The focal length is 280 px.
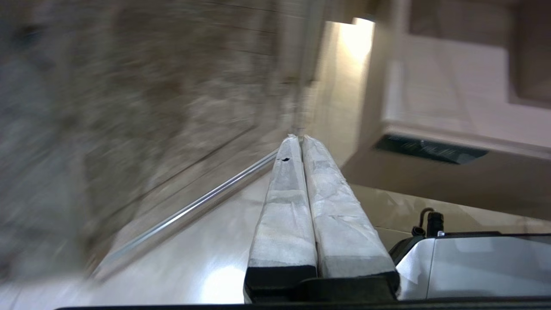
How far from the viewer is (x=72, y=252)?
0.616m

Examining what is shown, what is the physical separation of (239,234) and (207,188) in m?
0.127

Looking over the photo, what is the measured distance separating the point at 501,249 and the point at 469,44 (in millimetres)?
347

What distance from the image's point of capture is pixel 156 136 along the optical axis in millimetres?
701

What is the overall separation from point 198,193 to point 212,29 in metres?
0.476

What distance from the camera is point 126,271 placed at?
62.3cm

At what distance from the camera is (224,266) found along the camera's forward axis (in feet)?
2.038

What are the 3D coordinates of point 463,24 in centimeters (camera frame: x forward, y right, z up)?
(50.6, 34.8, 25.0)

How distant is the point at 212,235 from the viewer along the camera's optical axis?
64.2 cm

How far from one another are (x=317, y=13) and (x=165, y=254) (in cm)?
59.0

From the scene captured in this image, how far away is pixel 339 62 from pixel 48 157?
2.591 feet

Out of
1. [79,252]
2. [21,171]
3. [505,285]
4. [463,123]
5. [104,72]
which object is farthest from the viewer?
[104,72]

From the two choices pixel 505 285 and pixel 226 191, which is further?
pixel 226 191

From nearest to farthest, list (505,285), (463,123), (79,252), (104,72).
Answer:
(505,285) < (463,123) < (79,252) < (104,72)

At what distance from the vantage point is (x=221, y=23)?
31.74 inches

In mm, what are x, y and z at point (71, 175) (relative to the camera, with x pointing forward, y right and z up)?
(680, -485, -33)

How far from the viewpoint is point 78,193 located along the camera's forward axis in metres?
0.667

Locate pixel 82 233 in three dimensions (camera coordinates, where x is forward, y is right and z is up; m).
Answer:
(0.633, -0.428, -0.161)

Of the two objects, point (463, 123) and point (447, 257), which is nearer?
point (447, 257)

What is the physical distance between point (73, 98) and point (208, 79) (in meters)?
0.361

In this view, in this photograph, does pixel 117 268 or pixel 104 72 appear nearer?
pixel 117 268

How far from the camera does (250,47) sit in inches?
30.79

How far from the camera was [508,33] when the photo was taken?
495 mm
